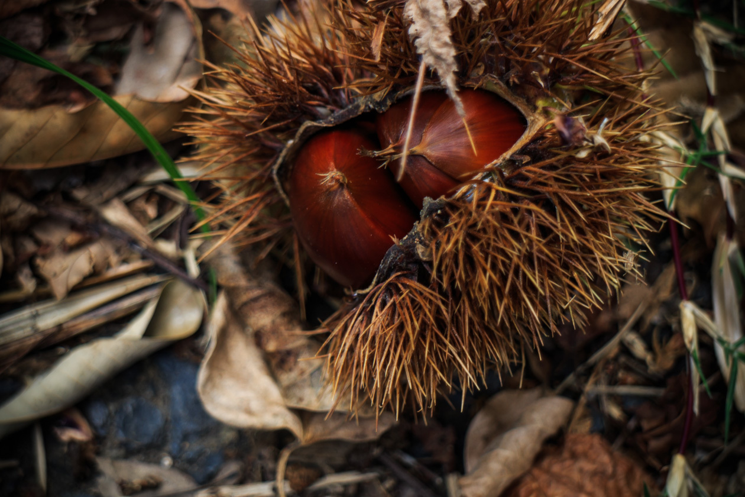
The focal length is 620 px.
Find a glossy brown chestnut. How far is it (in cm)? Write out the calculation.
Position in the image: (346, 206)
Endpoints: (326, 132), (365, 284)
Size in pixels = √((365 - 326)² + (284 - 132)²) = 157 px
Physical size ≈ 2.7 cm
Distance from the camera = focal length × physical size / size in pixels = 620 × 2.7 / 157 = 10.7 cm
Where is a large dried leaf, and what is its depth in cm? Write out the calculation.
Position in the image: (240, 377)
Endpoints: (214, 302), (266, 429)
Size in pixels = √((266 - 214)² + (429 - 302)²) = 137 px
Physical size ≈ 2.9 cm
Distance from the camera = focal length × physical size / size in pixels = 620 × 2.9 / 137 = 13.1 cm
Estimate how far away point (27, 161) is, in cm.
13.2
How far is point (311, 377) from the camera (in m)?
0.136
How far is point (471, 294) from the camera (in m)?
0.102
